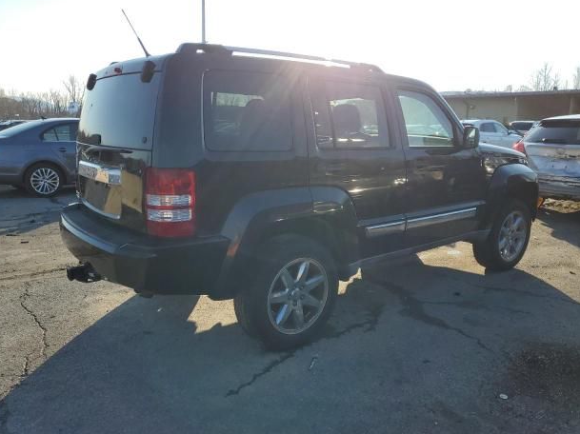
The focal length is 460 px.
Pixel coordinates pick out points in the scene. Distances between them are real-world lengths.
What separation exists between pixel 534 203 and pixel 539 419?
10.9ft

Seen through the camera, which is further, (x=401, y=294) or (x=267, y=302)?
(x=401, y=294)

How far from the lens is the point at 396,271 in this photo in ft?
16.7

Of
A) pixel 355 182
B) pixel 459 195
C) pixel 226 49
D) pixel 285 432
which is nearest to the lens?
pixel 285 432

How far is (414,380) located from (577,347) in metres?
1.43

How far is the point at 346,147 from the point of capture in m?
3.43

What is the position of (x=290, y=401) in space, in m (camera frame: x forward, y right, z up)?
(2.73, 0.01, -1.10)

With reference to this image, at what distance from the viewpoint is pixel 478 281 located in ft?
15.8

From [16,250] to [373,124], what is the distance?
175 inches

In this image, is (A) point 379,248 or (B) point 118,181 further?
(A) point 379,248

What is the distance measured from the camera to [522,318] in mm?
3922

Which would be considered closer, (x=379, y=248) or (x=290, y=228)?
(x=290, y=228)

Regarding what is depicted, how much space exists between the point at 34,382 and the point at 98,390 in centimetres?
42

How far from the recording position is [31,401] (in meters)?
2.68

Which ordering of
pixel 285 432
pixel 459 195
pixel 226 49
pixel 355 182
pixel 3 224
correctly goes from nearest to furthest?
1. pixel 285 432
2. pixel 226 49
3. pixel 355 182
4. pixel 459 195
5. pixel 3 224

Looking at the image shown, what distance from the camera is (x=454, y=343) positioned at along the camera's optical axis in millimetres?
3463

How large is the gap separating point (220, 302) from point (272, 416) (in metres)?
1.70

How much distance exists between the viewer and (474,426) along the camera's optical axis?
8.26 feet

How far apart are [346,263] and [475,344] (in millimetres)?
1149

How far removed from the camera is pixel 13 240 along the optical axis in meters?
5.90

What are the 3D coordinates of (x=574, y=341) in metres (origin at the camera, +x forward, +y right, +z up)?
(3.52, 2.21, -0.96)

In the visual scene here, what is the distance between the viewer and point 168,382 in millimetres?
2915

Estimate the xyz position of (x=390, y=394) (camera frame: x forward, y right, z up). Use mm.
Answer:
(2799, 614, -1089)
